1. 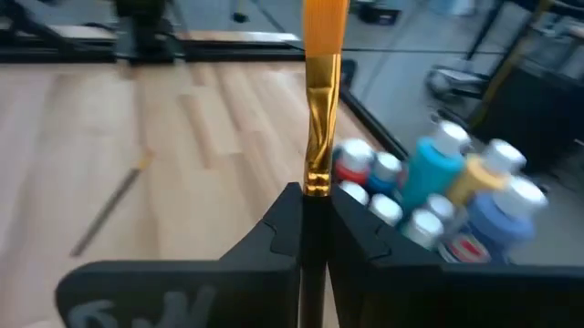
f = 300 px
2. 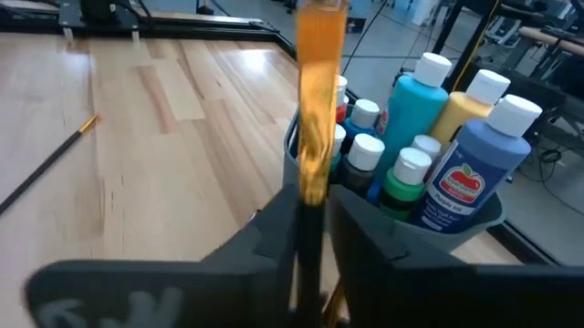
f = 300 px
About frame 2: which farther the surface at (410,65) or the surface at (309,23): surface at (410,65)
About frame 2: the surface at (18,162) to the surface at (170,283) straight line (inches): 14
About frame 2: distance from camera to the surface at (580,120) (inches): 73
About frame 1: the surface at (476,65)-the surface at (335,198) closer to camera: surface at (335,198)
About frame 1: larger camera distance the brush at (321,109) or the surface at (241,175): surface at (241,175)
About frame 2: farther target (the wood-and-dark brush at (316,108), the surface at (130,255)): surface at (130,255)
